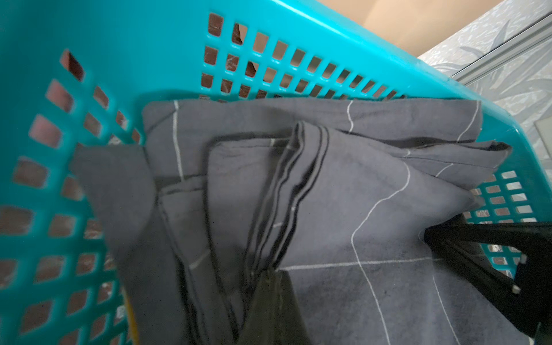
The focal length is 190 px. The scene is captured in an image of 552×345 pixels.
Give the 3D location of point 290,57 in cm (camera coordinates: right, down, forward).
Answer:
(0.9, -5.9, 10.7)

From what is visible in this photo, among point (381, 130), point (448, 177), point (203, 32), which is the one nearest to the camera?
point (203, 32)

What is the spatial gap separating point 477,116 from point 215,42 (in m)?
0.196

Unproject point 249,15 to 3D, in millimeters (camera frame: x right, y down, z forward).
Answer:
(-12, -65, 87)

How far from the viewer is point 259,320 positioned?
64 mm

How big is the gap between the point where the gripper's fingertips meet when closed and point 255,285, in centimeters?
1.3

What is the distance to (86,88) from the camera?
78 millimetres

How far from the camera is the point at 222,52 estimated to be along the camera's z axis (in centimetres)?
9.9

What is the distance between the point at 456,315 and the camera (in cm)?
14.2

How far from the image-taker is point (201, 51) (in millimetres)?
96

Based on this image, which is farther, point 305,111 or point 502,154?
point 502,154

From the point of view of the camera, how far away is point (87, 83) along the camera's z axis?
0.078m

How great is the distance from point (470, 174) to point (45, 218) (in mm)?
262

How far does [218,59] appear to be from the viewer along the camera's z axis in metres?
0.102

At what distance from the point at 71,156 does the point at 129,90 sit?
0.140 ft

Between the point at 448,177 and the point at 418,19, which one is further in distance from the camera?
the point at 448,177

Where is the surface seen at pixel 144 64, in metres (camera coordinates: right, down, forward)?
(-0.064, -0.049, 0.095)

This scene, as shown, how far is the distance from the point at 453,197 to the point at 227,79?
0.637ft

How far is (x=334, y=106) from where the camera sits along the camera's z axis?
12.9cm

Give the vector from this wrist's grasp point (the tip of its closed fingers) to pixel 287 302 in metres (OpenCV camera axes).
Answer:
(0.004, -0.005, -0.024)

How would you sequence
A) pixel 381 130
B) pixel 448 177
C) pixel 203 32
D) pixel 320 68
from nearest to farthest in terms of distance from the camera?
1. pixel 203 32
2. pixel 320 68
3. pixel 381 130
4. pixel 448 177

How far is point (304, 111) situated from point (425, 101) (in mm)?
95

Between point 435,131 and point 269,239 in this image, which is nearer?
point 269,239

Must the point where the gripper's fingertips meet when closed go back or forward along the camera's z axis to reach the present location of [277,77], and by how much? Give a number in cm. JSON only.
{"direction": "forward", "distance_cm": 2.2}

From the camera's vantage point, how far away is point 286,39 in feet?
0.324

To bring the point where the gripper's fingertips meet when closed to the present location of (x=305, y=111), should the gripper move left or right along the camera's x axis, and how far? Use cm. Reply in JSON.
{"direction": "right", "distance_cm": 2.0}

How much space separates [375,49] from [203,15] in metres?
0.091
